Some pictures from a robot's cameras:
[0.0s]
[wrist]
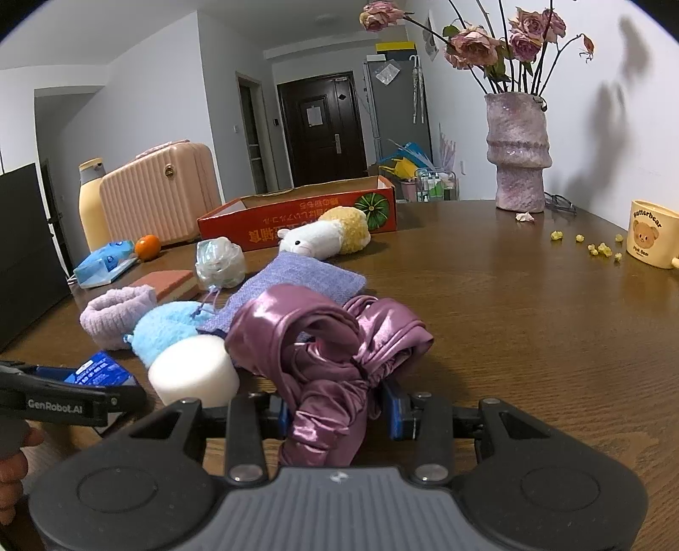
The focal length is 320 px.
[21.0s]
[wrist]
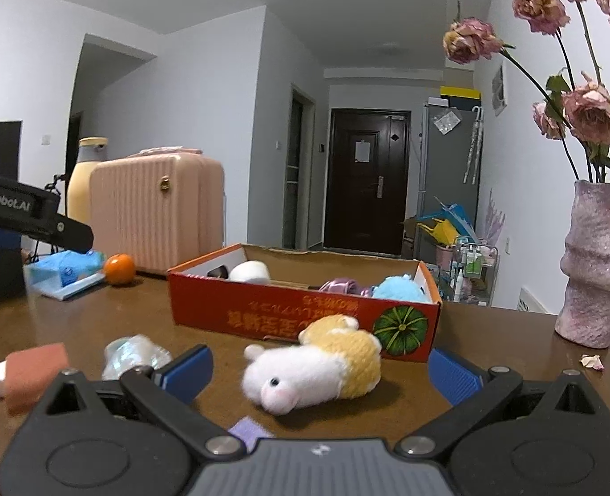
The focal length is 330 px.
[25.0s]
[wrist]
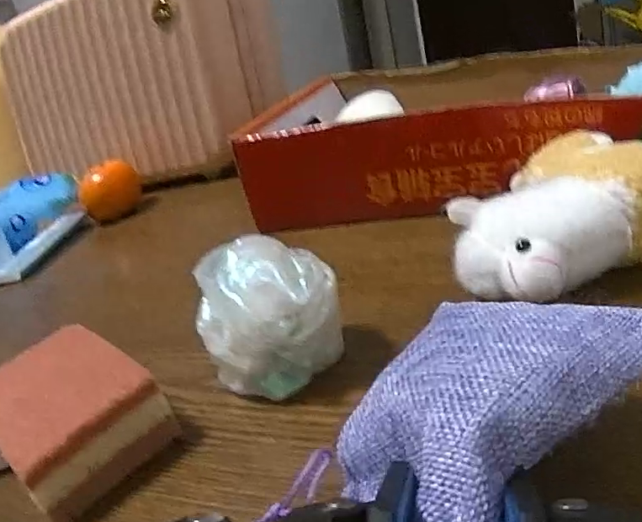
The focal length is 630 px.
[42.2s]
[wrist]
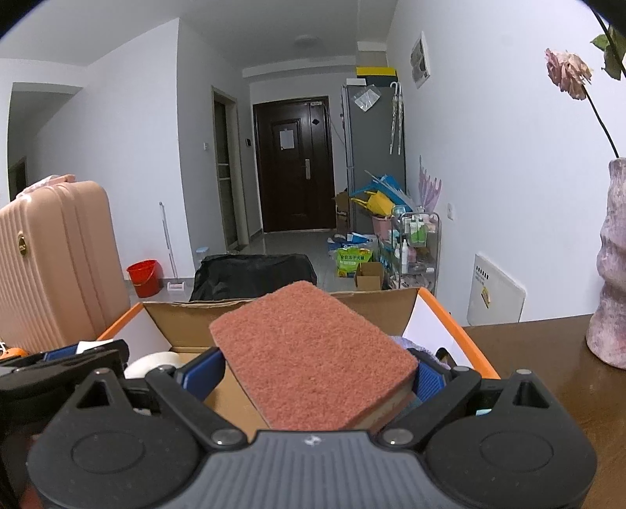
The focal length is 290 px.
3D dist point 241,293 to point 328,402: 101.2 centimetres
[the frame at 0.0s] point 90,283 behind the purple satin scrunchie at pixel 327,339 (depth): 40.0 centimetres
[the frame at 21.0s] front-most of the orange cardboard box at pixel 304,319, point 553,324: the orange cardboard box at pixel 304,319
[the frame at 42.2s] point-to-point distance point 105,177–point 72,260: 293.2 centimetres
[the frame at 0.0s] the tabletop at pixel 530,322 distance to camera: 22.3 centimetres
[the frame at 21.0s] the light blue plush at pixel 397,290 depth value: 36.4 centimetres
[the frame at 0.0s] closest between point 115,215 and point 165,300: point 165,300
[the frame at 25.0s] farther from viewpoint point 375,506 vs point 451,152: point 451,152
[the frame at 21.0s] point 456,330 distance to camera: 42.3 centimetres
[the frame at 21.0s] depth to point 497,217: 187.6 centimetres
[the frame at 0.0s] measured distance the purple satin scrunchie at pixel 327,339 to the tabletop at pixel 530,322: 19.6 centimetres
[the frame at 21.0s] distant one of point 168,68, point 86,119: point 86,119
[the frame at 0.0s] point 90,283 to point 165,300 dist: 37.6 centimetres
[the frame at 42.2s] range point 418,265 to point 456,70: 121.6 centimetres
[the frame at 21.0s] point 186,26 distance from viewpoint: 287.2 centimetres
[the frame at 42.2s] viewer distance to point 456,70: 100.5 centimetres
